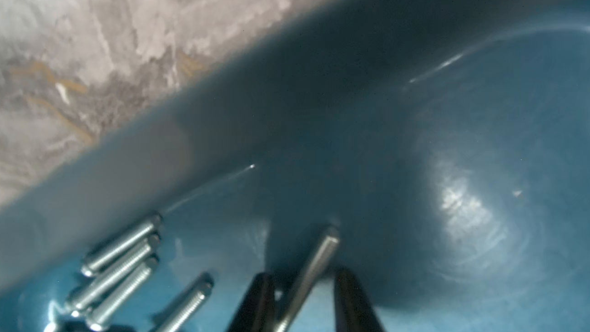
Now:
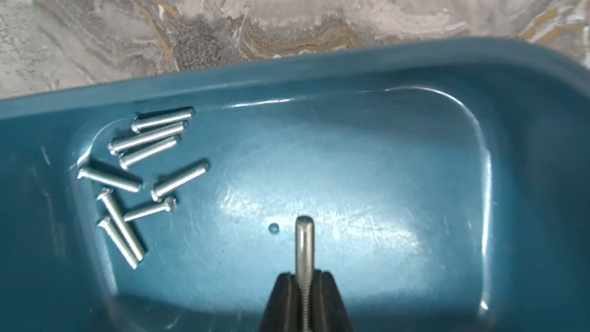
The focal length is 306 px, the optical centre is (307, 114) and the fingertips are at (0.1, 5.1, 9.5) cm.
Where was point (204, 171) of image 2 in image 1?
[204, 295]
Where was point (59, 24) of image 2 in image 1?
out of view
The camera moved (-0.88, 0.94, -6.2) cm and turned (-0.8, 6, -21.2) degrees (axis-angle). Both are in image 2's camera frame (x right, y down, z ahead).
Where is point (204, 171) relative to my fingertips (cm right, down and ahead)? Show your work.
Same point in image 1: (204, 295)
Lens distortion: small
Without the rotation = (204, 295) rotated by (0.8, -6, 21.2) degrees = (107, 241)
Parallax in x = 107 - 204 = -97 px
Pixels from centre = 107 - 307 = -200 px
Depth = (focal length * move right - pixels from centre * move ahead) / parallax = (306 * (-0.88) - (-200) * (-6.2)) / (-97) = (-269.28 - 1240) / (-97) = -1509.28 / (-97) = 15.6 cm
Right of the camera ~ -5.3 cm
Down from the camera ~ 2.7 cm
From the fingertips = (right, down, depth) - fingertips = (-5.3, 2.7, 15.6) - (0.1, 5.1, 9.5) = (-5.4, -2.4, 6.1) cm
Between the fingers? no
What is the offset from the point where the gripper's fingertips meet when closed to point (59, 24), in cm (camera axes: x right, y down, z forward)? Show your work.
Same point in image 1: out of view, so can't triangulate
Depth ~ 16.2 cm
Right of the camera ~ -13.1 cm
Down from the camera ~ -4.4 cm
From the fingertips = (right, down, depth) - fingertips = (-13.1, -4.4, 16.2) - (0.1, 5.1, 9.5) = (-13.2, -9.5, 6.7) cm
Between the fingers? no
